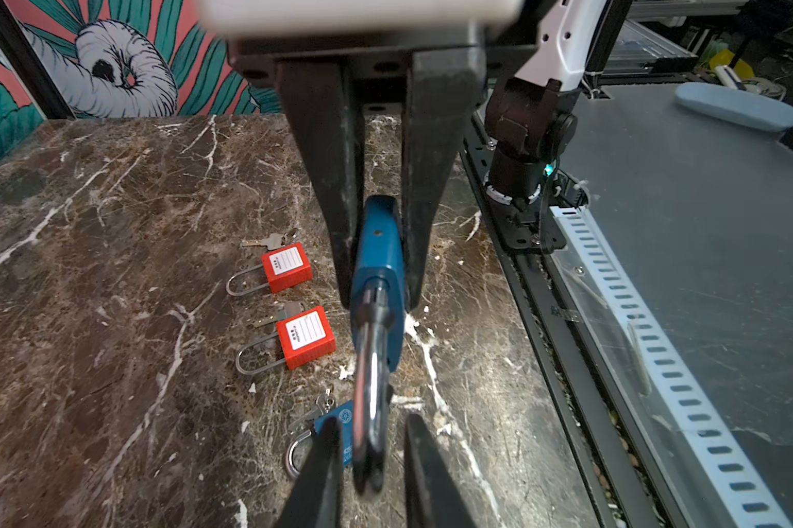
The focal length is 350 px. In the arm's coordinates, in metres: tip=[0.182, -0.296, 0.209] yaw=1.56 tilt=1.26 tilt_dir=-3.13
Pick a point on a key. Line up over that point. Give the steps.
Key: at (273, 242)
Spot straight below the gripper: (367, 435)
Gap right in the picture ≈ -0.122 m
Gap up in the picture ≈ 0.260 m
Picture right, in the arm's axes = (cos(yaw), sin(yaw)) = (cos(1.56), sin(1.56)) = (0.011, 1.000)
Picture up, in the arm's axes = (-sin(yaw), cos(yaw)) = (-1.000, 0.011)
Move = gap right · picture right + gap up · picture up = -0.122 · (0.011, 1.000) + 0.260 · (-1.000, 0.011) = (-0.261, -0.119) m
Goal = tip + move = (0.182, -0.296) + (-0.261, -0.119) = (-0.079, -0.415) m
Length of the move = √((-0.261)² + (-0.119)²) = 0.287 m
Already lined up (within 0.02 m)? 0.287 ≥ 0.02, so no
